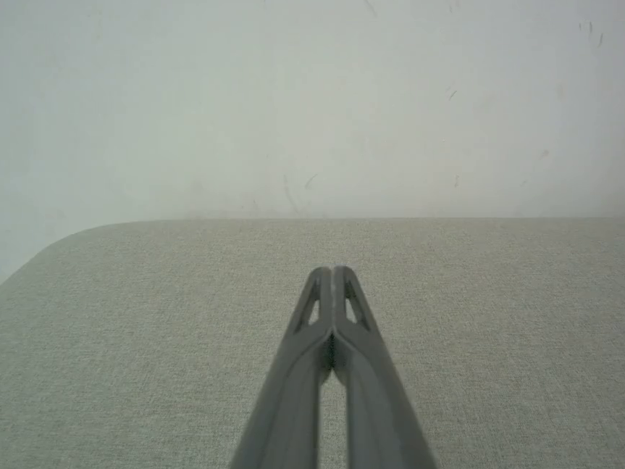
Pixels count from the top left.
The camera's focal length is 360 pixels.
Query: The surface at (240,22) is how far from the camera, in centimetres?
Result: roughly 43.9 centimetres
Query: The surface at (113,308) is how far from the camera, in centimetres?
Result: roughly 32.0 centimetres
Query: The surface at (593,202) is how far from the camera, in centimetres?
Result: roughly 52.9 centimetres
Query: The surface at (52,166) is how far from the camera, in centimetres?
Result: roughly 58.3 centimetres
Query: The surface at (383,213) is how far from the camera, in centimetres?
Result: roughly 57.8 centimetres
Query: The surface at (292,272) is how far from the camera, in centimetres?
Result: roughly 33.7 centimetres
